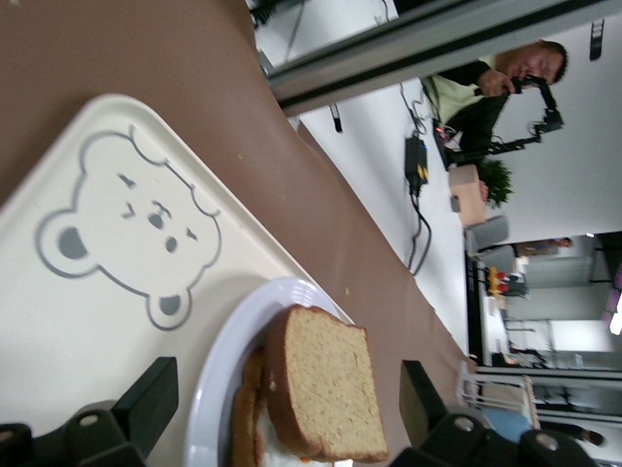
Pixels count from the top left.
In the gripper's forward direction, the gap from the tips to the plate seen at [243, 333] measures 86 mm.
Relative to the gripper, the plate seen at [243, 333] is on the left.
